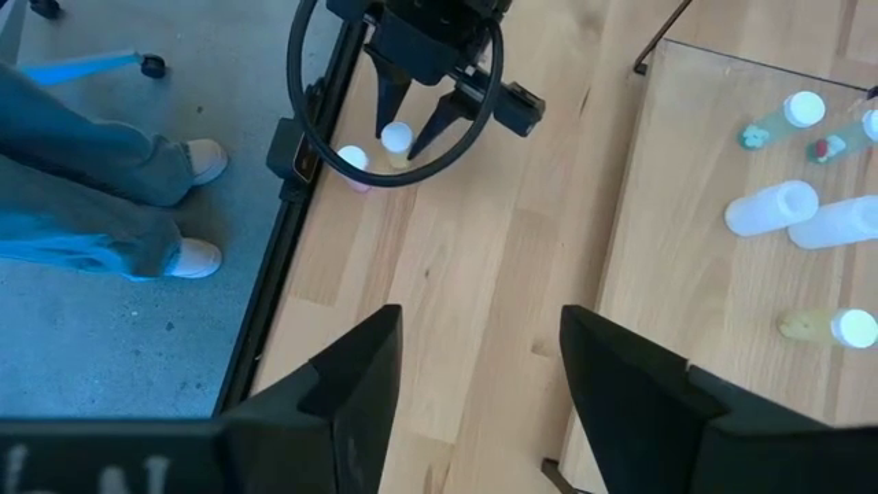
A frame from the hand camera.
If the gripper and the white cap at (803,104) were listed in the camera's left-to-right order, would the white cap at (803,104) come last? Yes.
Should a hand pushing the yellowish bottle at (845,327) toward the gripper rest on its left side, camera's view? No.
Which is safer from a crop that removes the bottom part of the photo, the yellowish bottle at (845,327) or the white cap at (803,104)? The white cap.
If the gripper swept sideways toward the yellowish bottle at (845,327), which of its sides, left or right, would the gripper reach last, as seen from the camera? Right.
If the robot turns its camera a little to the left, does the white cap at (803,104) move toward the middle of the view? No.
